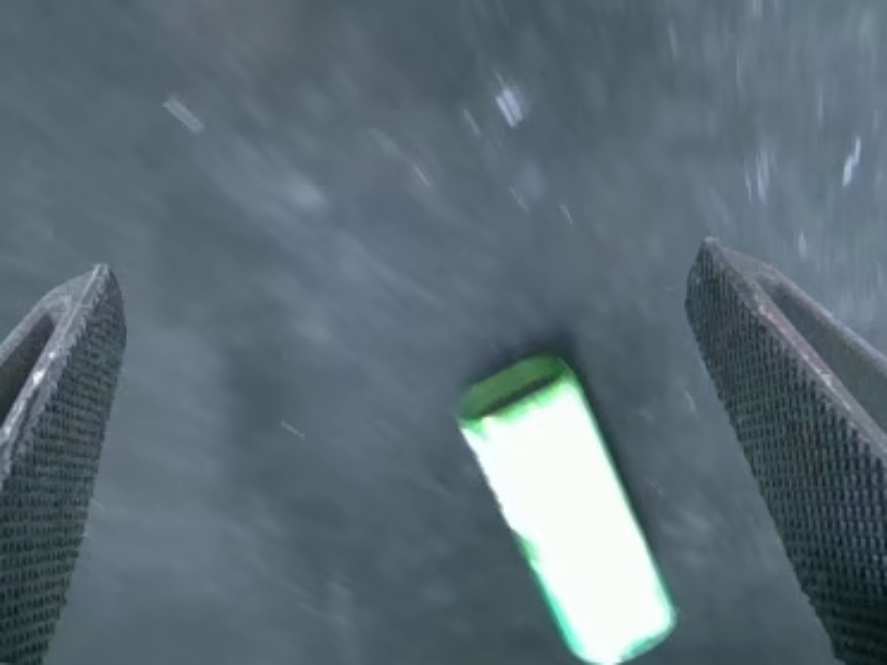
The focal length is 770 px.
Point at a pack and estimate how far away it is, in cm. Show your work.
Location: (563, 506)
Endpoints: (516, 539), (623, 486)
Size in the image = √((623 − 516)² + (539 − 486)²) = 119 px
Actual size ≈ 3.1 cm
Distance from the camera = focal length × actual size ÷ size in the image = 770 × 3.1 ÷ 119 = 20.1 cm
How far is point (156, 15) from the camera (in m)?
0.169
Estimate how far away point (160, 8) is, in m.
0.169
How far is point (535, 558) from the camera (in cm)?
19.9
